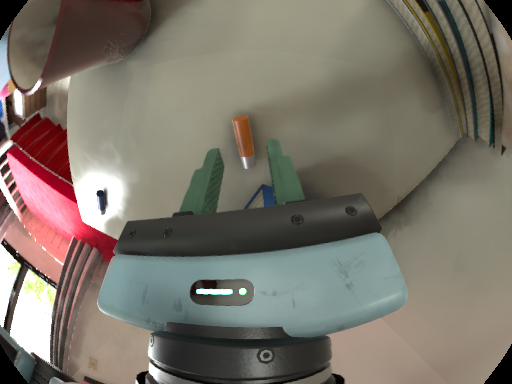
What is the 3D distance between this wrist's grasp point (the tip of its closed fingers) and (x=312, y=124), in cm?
7.1

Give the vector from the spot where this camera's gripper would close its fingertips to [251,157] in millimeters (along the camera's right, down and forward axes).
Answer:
(6, 0, 15)

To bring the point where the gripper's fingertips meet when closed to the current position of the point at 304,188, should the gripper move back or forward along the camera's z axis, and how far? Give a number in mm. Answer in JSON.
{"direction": "forward", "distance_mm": 59}

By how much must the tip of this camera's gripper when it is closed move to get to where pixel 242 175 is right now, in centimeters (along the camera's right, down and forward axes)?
(-0.5, 1.4, 4.4)

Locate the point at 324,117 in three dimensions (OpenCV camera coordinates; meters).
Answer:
(0.064, -0.070, 0.150)

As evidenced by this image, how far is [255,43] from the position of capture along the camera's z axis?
4.19 inches

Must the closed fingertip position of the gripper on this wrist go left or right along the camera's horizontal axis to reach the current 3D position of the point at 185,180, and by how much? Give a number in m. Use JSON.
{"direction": "left", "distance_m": 0.071}

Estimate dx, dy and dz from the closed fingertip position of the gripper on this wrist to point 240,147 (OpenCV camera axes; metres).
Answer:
(-0.004, -0.008, 0.008)

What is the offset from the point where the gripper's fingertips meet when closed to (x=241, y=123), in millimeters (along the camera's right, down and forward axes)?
(-2, -24, -8)

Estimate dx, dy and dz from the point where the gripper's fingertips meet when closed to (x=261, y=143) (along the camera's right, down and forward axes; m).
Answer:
(0.015, -0.014, 0.019)

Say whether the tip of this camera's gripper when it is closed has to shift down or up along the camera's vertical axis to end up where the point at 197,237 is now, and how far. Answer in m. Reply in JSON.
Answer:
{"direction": "down", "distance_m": 0.049}

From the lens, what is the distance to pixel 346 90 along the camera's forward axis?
5.14 inches

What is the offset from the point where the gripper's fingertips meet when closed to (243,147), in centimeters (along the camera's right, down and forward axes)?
(-0.1, -0.7, 0.7)

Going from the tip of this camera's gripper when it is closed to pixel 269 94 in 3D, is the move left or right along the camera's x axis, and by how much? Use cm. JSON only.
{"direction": "right", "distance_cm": 2.1}

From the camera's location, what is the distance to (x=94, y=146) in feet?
0.500

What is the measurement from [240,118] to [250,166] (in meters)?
0.047

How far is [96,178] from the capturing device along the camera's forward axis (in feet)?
0.604

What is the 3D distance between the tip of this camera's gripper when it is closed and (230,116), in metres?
0.037

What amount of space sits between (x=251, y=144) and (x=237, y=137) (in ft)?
0.047
